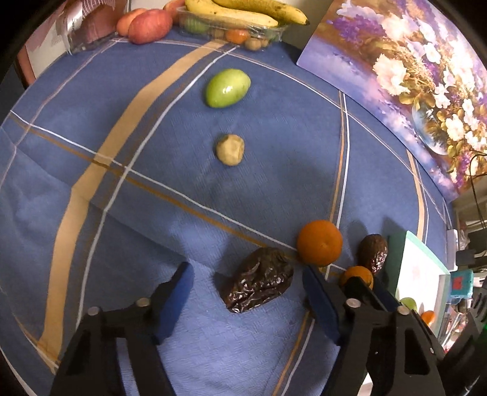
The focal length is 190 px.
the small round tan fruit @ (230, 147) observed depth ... 13.9 cm
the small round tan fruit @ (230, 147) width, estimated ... 2.2 cm
